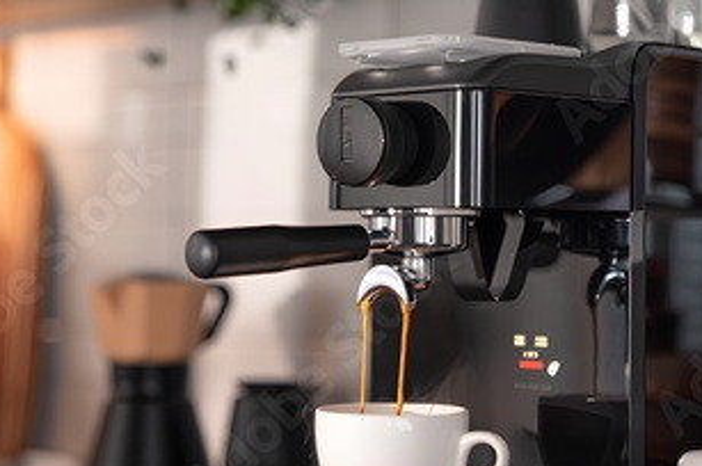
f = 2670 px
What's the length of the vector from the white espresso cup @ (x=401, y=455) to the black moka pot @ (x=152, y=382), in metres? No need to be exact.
0.6
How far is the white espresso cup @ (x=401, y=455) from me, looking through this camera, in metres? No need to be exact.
1.4
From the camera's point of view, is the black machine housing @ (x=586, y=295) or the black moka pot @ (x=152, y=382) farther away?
black moka pot
